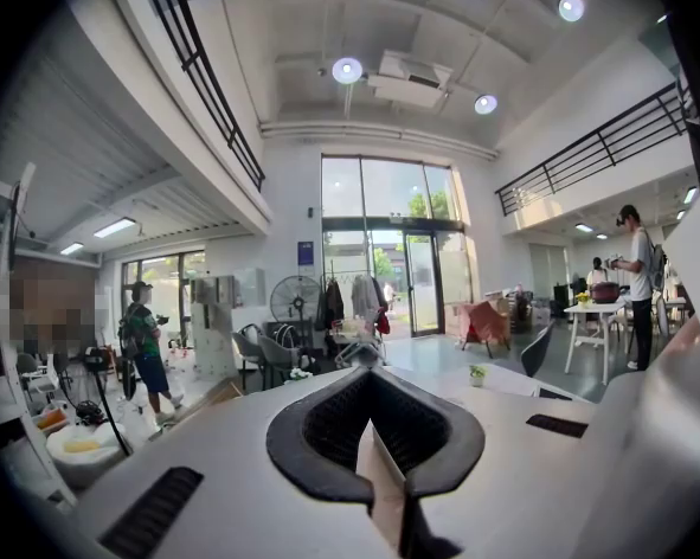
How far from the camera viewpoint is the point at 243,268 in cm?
342.9

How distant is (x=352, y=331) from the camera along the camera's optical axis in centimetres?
299.0

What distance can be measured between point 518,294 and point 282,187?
18.795 feet

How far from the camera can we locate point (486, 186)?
405.3 cm

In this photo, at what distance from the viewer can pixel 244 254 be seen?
3455 millimetres

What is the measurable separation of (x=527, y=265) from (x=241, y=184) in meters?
7.168

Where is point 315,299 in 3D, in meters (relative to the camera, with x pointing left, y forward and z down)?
(0.667, 3.440, 0.378)

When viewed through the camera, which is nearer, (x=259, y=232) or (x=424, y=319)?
(x=259, y=232)

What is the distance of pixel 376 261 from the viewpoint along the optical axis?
13.175ft

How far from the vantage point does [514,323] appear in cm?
290.1

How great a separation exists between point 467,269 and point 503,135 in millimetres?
4129

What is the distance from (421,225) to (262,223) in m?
3.570

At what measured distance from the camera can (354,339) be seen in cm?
288.6

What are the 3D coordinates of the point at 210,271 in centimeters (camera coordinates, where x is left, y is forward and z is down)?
(298.7, 334.3, -16.5)

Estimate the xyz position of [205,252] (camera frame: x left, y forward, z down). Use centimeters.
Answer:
(316.6, 336.8, -57.9)

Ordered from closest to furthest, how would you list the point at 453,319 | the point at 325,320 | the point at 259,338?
the point at 259,338, the point at 325,320, the point at 453,319

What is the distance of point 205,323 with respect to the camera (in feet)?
8.996

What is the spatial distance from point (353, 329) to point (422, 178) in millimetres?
4327

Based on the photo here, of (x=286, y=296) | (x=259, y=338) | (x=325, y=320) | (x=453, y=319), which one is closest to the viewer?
(x=259, y=338)

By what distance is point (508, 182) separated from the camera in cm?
353.5

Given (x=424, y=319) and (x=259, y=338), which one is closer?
(x=259, y=338)

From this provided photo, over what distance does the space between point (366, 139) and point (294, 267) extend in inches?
142.76
